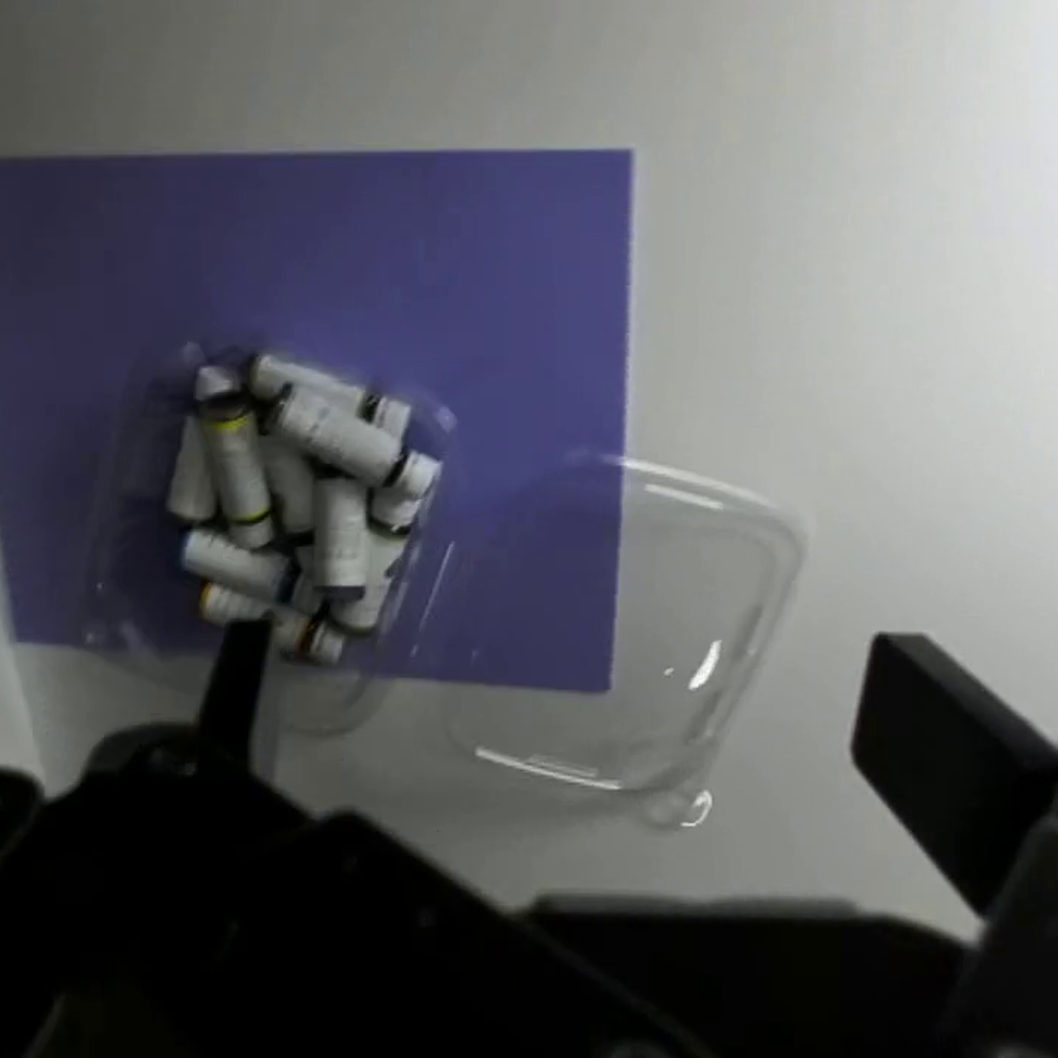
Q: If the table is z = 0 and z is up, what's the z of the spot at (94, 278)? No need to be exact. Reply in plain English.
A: It's 0cm up.
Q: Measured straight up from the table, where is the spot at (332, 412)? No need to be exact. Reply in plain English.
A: Its height is 4cm.
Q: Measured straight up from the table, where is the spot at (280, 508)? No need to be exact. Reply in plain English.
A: Its height is 2cm.
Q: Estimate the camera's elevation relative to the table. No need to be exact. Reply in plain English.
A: It's 50cm up.
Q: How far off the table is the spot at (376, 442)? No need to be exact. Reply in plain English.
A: Its height is 4cm.
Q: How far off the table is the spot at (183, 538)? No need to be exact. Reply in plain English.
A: It's 2cm up.
